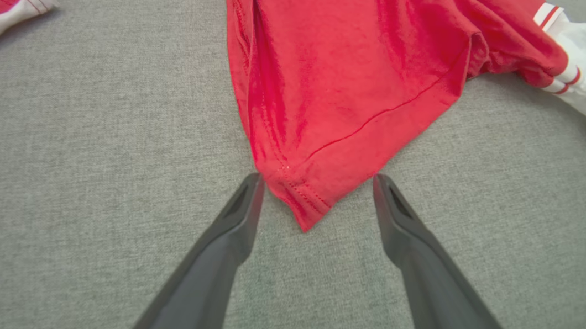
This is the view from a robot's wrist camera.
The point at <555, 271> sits 13.9cm from the camera.
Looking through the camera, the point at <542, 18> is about 21.8cm away.
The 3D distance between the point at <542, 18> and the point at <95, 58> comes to 35.4cm.
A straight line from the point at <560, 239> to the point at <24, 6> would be 36.7cm long.
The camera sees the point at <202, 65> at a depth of 17.5cm.
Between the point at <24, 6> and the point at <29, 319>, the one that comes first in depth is the point at <29, 319>.
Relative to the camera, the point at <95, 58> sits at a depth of 17.3cm.
